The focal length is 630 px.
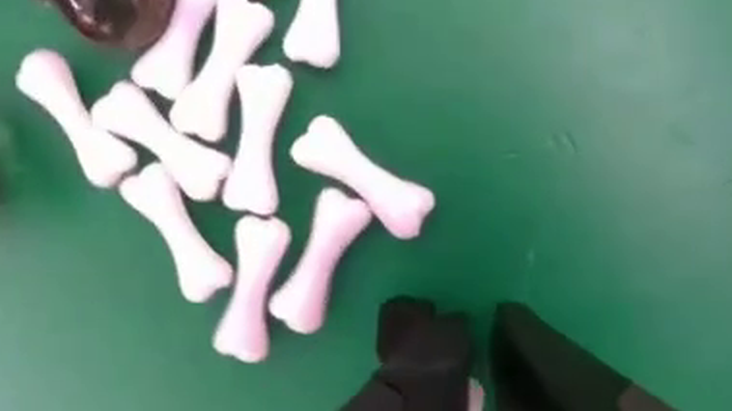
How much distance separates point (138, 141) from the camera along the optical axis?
0.107 metres

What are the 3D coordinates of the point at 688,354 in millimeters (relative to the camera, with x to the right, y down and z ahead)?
(54, 25, 100)

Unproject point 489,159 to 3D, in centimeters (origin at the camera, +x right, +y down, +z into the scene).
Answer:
(2.0, -0.8, 10.2)

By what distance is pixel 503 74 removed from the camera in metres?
0.100

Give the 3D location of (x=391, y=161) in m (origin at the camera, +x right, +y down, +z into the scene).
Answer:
(0.004, -0.007, 0.103)

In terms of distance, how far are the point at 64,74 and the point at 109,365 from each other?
0.050m

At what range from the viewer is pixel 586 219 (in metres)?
0.100

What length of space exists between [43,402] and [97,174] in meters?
0.043

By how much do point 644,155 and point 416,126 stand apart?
0.123ft

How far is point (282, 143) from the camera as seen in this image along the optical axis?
0.344ft

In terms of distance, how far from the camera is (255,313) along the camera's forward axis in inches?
4.15

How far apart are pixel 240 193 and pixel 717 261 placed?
7.9cm

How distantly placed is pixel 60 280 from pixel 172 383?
0.026 meters

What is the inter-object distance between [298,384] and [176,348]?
0.022 meters

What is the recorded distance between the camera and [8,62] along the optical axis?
112 millimetres

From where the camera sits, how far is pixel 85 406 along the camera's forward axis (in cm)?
11.5

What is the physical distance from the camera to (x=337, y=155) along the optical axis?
0.101 m

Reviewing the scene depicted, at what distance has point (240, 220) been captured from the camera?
0.346 feet
